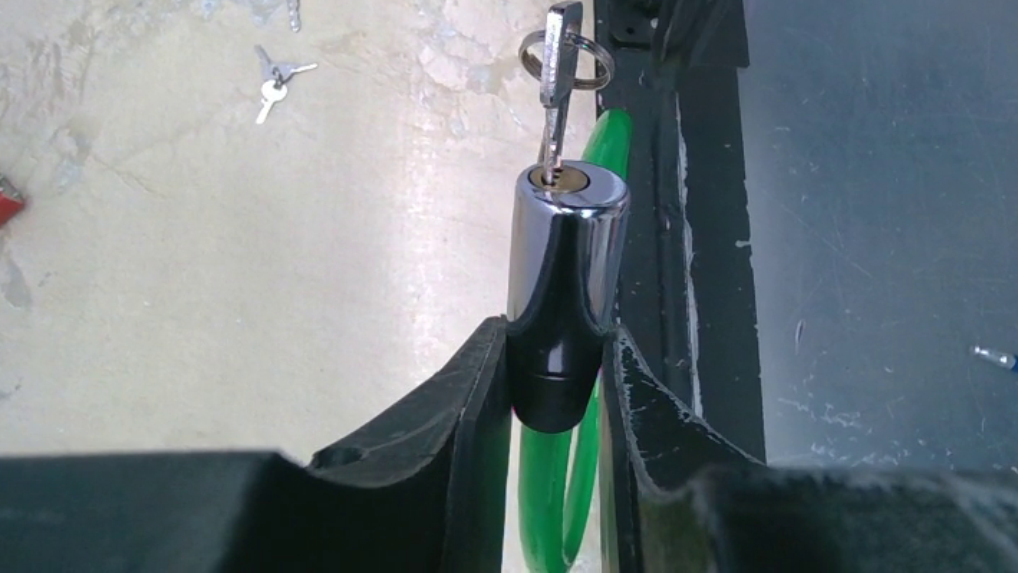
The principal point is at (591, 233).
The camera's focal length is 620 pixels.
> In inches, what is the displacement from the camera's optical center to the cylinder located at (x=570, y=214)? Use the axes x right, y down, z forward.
[-0.1, -0.1, 4.2]
